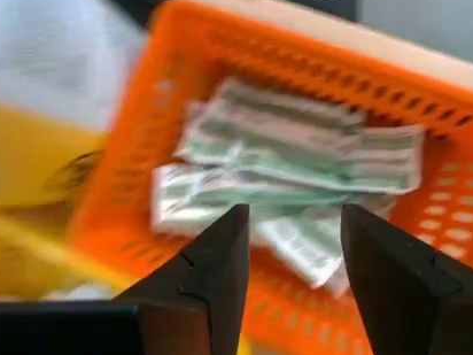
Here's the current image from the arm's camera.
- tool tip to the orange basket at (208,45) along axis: 8.5 cm
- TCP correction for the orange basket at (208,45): 3.8 cm to the left; 4.2 cm up
